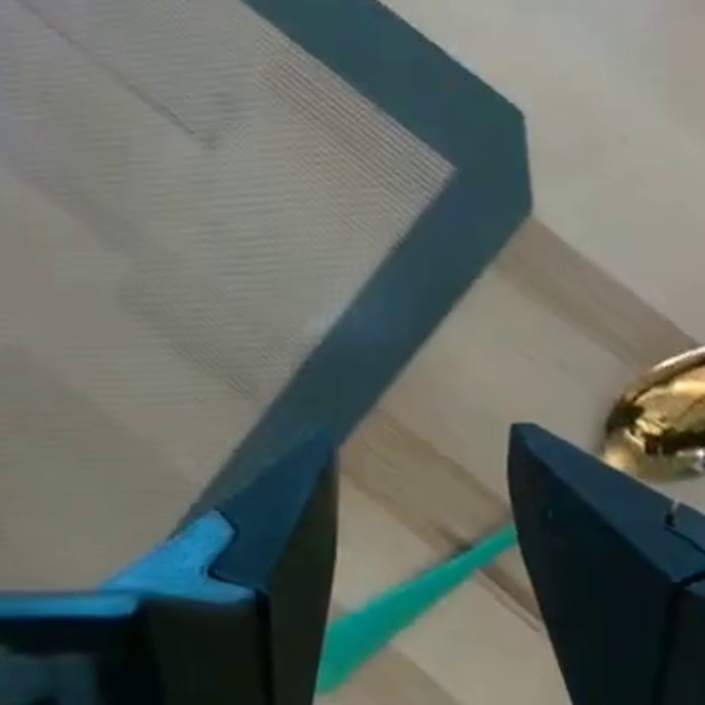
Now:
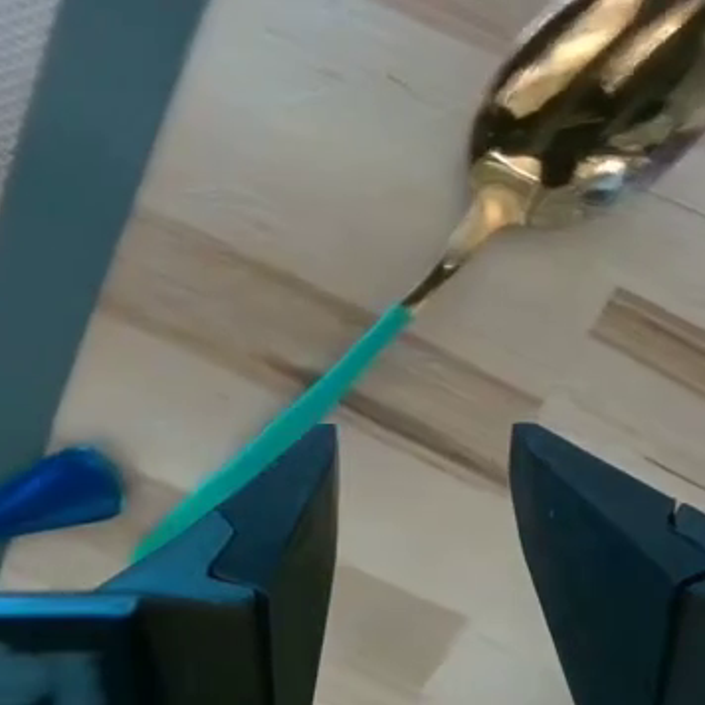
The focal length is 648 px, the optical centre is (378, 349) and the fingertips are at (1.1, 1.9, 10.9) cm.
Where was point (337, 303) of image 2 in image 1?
[496, 499]
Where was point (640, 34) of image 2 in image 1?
out of view
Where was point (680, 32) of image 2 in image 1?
out of view
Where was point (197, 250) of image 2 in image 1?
[407, 442]
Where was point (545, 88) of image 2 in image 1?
[666, 401]
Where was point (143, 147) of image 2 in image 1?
[393, 368]
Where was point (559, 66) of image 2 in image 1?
[676, 392]
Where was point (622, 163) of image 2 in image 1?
out of view
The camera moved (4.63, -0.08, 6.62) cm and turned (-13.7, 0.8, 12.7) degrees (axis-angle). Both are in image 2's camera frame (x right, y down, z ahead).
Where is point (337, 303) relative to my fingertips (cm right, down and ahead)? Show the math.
In image 1: (496, 499)
Lens distortion: small
Corrected for the turn = (496, 499) rotated by (13.7, -0.8, -12.7) degrees = (497, 315)
Parallax in x = 497 - 337 = 160 px
Pixels from centre = 497 - 378 = 119 px
Depth = (focal length * move right - pixels from centre * move ahead) / parallax = (648 * 4.63 - 119 * 6.62) / 160 = (3000.24 - 787.78) / 160 = 2212.46 / 160 = 13.8 cm
Right of the camera = (x - centre x) * depth / focal length = (337 - 378) * 13.8 / 648 = -0.9 cm
Down from the camera = (y - centre y) * depth / focal length = (303 - 349) * 13.8 / 648 = -1.0 cm
Offset = (right, down, depth) - fingertips = (-0.9, -1.0, 13.8) - (1.1, 1.9, 10.9) = (-2.0, -2.9, 2.9) cm
Would the fingertips close on that exact spot? no
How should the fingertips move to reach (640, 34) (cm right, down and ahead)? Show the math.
In image 1: out of view, so can't triangulate
Depth ≈ 11.6 cm
Right of the camera = (x - centre x) * depth / focal length = (640 - 378) * 11.6 / 648 = 4.7 cm
Down from the camera = (y - centre y) * depth / focal length = (34 - 349) * 11.6 / 648 = -5.6 cm
Offset = (right, down, depth) - fingertips = (4.7, -5.6, 11.6) - (1.1, 1.9, 10.9) = (3.6, -7.5, 0.7) cm
Would the fingertips close on that exact spot? no
